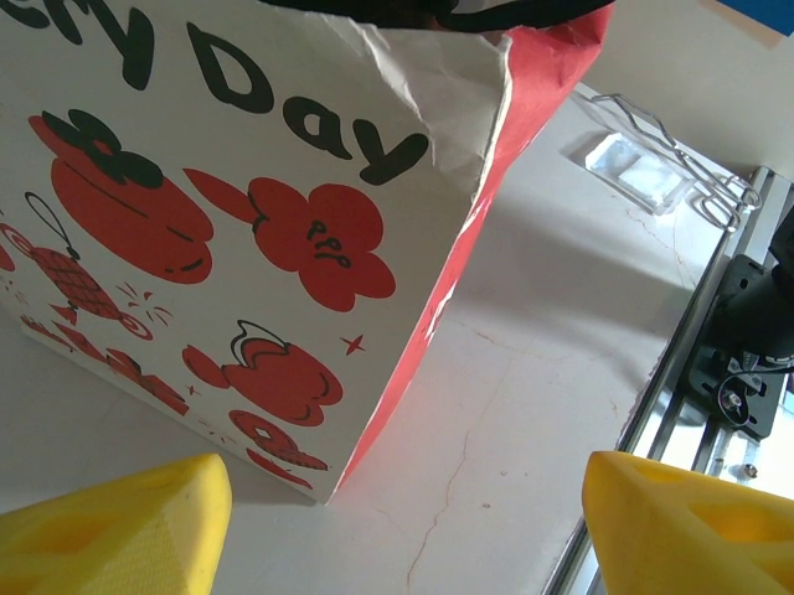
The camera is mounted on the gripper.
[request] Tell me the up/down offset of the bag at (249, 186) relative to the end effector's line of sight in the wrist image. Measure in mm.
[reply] up by 46
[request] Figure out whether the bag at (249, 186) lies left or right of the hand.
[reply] left
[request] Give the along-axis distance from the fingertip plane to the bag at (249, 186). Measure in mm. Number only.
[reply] 44
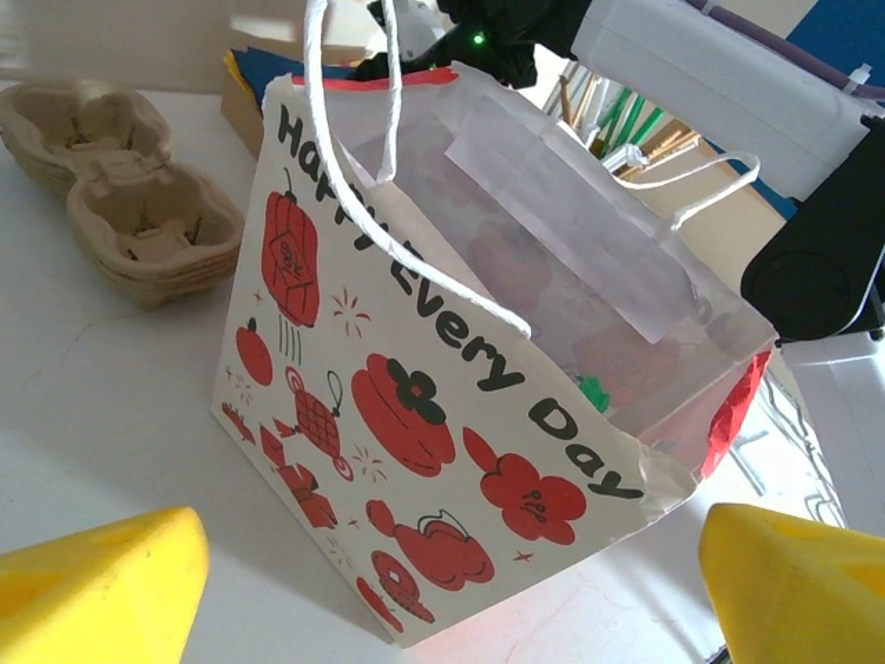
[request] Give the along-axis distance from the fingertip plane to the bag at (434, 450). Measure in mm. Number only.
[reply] 107
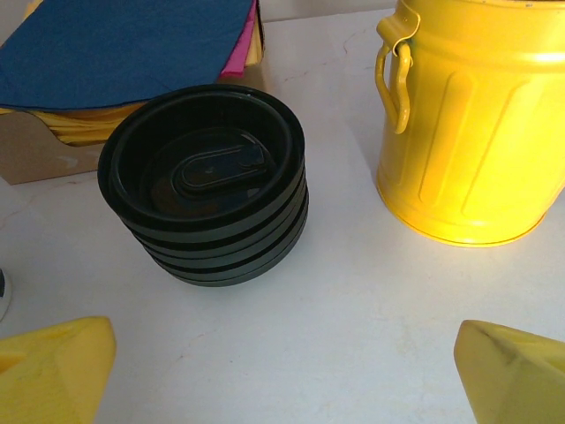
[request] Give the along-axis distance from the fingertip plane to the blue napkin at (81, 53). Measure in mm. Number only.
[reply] 180
